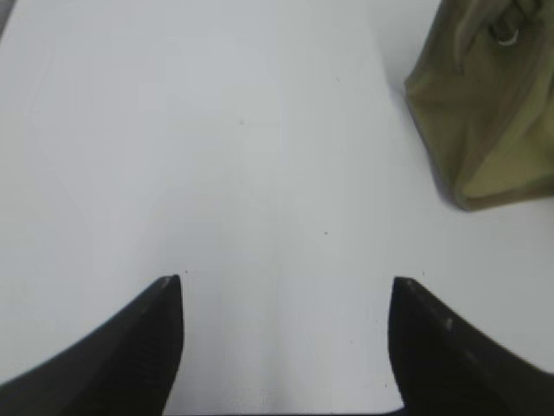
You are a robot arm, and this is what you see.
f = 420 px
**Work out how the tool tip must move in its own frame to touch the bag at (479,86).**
right: 15.2 cm, up: 3.1 cm and forward: 23.8 cm

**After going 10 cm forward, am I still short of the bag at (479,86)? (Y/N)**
Y

